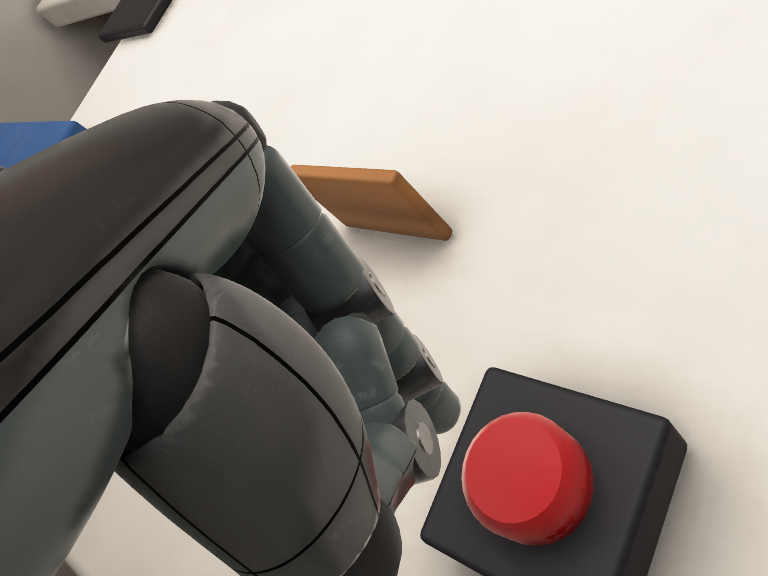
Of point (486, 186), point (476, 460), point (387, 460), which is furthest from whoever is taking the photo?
point (486, 186)

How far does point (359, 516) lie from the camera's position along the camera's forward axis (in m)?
0.106

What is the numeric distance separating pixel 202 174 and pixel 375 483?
6.2 cm

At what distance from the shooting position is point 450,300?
1.302ft

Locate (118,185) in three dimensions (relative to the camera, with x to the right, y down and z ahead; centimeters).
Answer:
(-3.9, -1.5, 9.2)

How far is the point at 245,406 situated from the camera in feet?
0.289

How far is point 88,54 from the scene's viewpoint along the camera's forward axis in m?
1.567

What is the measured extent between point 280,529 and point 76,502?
0.035 meters

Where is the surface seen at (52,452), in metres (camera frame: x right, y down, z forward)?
(-0.035, 0.017, 0.066)

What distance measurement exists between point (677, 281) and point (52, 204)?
0.307 meters

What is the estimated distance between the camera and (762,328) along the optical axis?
0.947ft

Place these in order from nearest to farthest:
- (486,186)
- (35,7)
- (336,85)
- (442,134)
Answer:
(486,186), (442,134), (336,85), (35,7)

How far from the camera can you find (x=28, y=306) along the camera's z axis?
6.9cm

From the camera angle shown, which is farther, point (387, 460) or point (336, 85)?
point (336, 85)

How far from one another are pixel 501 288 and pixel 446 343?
4.7 centimetres

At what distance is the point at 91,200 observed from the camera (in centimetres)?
8.6

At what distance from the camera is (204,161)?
111mm

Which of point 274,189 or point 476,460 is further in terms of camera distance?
point 476,460

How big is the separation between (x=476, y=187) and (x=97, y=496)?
1.239 feet

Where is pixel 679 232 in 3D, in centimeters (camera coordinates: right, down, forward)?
(15.5, -2.9, 33.2)

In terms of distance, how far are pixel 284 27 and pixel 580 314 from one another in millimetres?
512

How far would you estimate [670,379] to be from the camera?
0.989 feet
